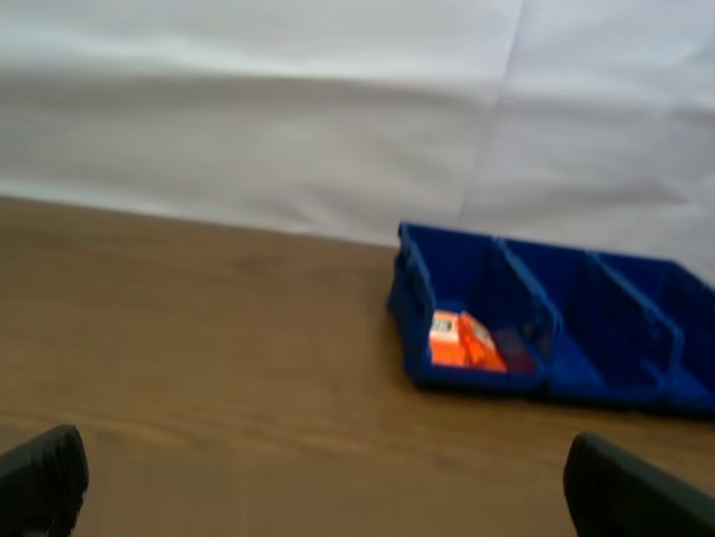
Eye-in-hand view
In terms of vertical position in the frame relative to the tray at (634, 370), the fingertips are further down.
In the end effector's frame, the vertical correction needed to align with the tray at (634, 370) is 6.9 inches down.
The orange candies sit 13.3 inches from the gripper's fingertips.
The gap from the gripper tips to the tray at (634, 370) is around 16.1 inches.
